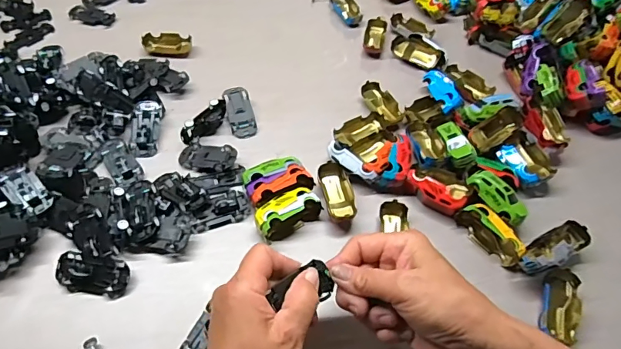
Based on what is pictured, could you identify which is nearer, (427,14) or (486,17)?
(486,17)

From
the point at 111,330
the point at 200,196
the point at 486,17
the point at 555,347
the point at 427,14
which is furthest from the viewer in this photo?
the point at 427,14

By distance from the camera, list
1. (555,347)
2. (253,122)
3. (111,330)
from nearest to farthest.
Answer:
(555,347)
(111,330)
(253,122)

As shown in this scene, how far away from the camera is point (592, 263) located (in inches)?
17.14

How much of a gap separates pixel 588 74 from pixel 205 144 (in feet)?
1.46

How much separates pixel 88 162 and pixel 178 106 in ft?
0.40

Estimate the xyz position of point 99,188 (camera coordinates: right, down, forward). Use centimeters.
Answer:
(-21.0, 1.4, 43.1)

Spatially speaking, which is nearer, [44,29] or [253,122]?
[253,122]

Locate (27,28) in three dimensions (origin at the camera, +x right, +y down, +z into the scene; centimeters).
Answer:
(-39.2, -20.3, 58.9)

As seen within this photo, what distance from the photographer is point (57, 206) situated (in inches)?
16.56

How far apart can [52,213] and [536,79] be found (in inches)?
22.11

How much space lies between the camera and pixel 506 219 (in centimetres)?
43.7

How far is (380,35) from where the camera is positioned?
0.62m

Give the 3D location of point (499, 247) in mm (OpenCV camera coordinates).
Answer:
(185, 71, 441)

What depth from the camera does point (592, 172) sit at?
1.688 feet

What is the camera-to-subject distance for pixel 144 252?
1.374 feet

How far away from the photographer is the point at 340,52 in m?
0.60

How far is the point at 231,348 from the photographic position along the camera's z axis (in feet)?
0.94

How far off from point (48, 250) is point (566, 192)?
0.53m

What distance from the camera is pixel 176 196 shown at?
1.444ft

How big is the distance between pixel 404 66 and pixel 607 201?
10.99 inches

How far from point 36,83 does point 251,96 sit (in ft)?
0.80
